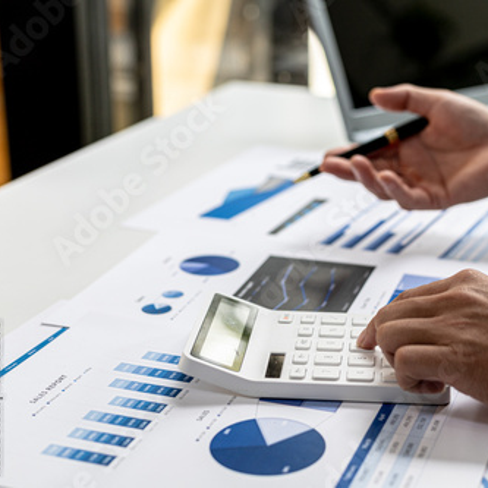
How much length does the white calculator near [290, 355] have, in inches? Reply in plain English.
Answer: Tip to tip, the white calculator near [290, 355] measures about 6.4 inches.
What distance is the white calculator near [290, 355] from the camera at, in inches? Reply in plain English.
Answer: The distance between the camera and the white calculator near [290, 355] comes out to 30.7 inches.
